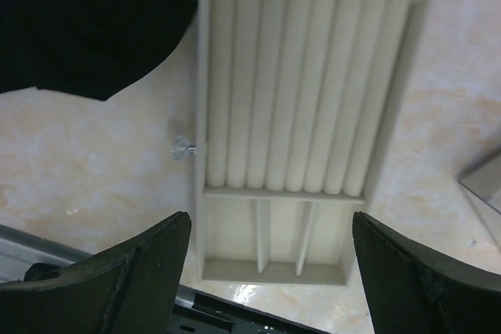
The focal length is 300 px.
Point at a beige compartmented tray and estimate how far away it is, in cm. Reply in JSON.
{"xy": [304, 59], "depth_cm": 21.0}
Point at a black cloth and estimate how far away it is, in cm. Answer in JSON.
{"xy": [77, 47], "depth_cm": 19.1}
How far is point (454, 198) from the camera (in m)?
0.270
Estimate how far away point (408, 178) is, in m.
0.258
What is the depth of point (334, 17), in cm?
19.9
